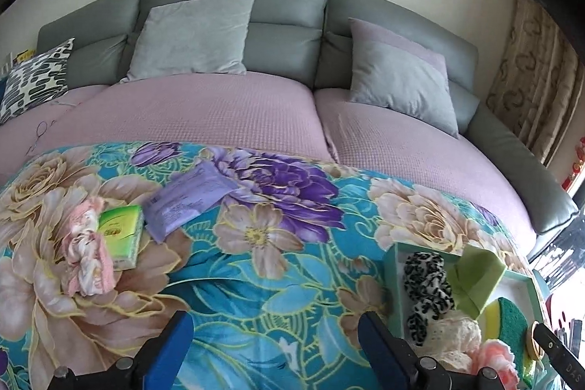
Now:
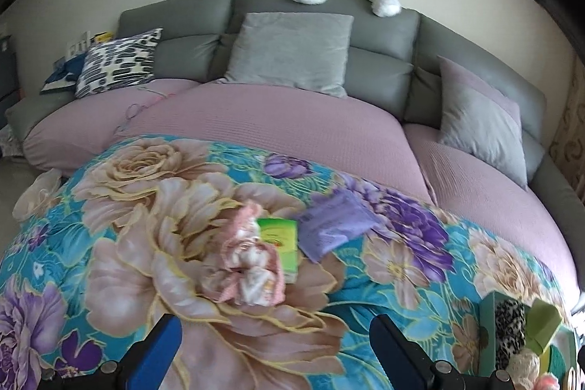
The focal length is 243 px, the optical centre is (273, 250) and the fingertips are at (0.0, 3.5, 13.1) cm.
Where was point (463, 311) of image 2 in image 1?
[357, 273]
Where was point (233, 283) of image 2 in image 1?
[75, 276]
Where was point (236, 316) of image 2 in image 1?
[88, 307]
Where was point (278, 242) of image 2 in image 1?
[117, 230]
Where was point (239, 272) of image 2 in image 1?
[78, 265]
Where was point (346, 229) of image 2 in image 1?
[192, 203]
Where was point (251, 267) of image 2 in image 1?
[82, 258]
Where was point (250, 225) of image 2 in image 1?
[86, 219]
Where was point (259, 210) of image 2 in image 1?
[101, 203]
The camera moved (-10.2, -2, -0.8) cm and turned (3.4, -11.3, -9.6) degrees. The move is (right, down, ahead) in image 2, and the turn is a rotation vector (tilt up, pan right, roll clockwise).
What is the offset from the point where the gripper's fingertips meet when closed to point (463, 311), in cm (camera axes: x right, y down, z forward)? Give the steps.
Same point in image 1: (357, 273)
Lens distortion: too large to triangulate
Depth by eye ≈ 20.8 cm
Right of the camera ≈ 21.7 cm
Down from the camera ≈ 7.1 cm
Offset = (right, down, depth) − fingertips = (21.7, 7.1, 20.8) − (0.0, 3.5, 13.1) = (21.7, 3.6, 7.7) cm
Would closing now pinch that exact spot? no
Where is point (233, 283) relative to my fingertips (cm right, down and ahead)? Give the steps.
Same point in image 1: (75, 276)
Lens distortion: too large to triangulate
Depth by eye ≈ 18.4 cm
Right of the camera = (x − centre x) × depth / focal length = (233 − 273) × 18.4 / 243 = -3.0 cm
Down from the camera = (y − centre y) × depth / focal length = (283 − 250) × 18.4 / 243 = 2.5 cm
Offset = (right, down, depth) − fingertips = (-3.0, 2.5, 18.4) − (0.0, 3.5, 13.1) = (-3.0, -1.0, 5.3) cm
Would closing now pinch that exact spot? no
